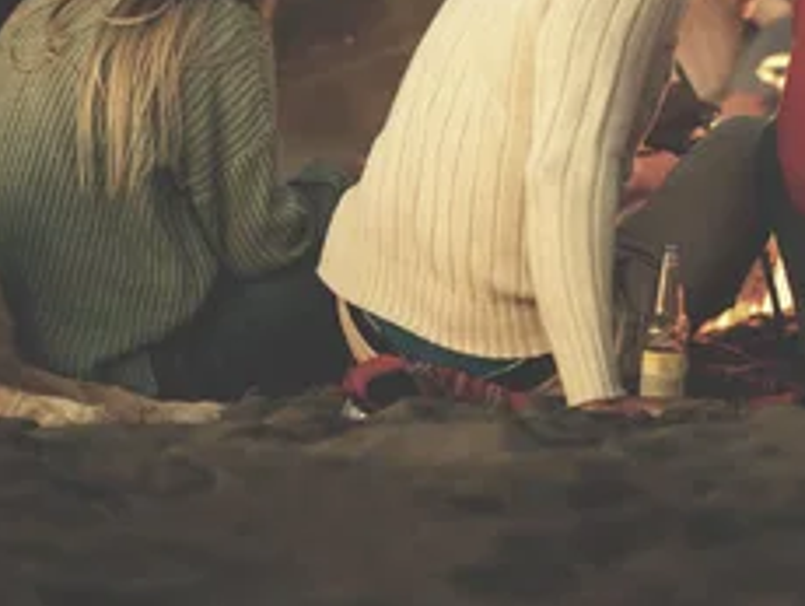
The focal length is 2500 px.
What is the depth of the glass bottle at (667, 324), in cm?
457.8
